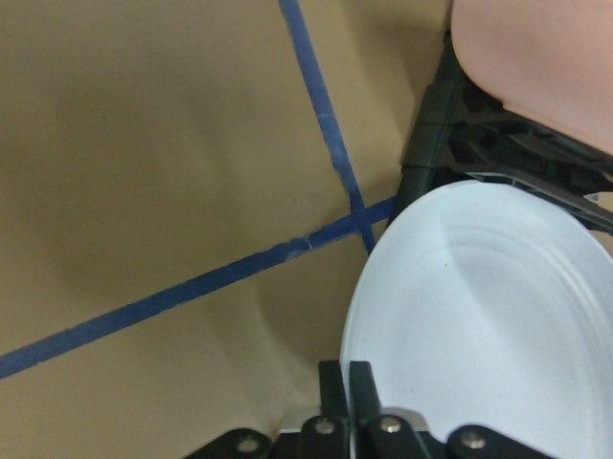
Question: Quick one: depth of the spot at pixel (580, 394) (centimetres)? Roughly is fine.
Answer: 22 centimetres.

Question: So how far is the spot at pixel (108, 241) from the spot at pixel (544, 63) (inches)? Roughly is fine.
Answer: 7 inches.

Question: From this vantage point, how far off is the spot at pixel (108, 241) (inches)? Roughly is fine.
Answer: 8 inches.

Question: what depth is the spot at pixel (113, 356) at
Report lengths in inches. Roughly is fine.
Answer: 8 inches.

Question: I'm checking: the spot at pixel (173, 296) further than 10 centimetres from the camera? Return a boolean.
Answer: True

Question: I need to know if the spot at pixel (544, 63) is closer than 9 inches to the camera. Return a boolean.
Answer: True

